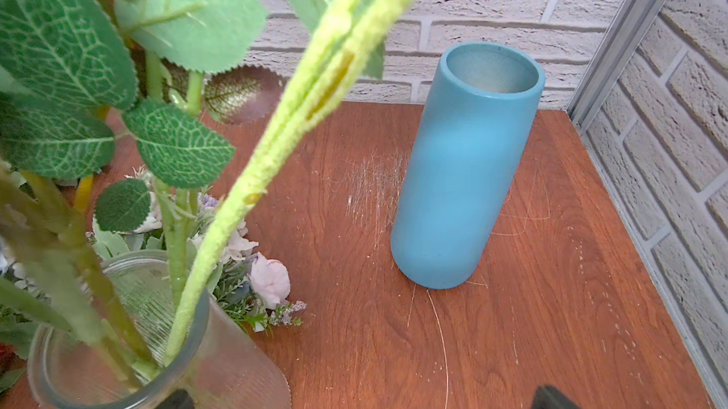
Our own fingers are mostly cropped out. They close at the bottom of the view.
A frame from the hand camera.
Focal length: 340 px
the blue vase located at (462, 169) from gripper fingertips	0.190 m.
